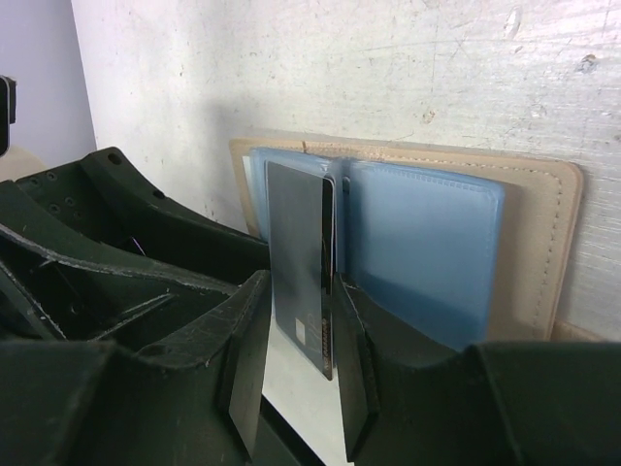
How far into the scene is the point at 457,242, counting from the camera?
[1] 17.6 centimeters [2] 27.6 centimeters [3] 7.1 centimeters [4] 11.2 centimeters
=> 4
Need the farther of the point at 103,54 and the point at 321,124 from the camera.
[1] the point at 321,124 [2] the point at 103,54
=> 2
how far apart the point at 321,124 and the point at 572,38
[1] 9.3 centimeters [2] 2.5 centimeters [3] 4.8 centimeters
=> 1
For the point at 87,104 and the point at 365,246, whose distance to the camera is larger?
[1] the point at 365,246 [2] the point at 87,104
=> 2
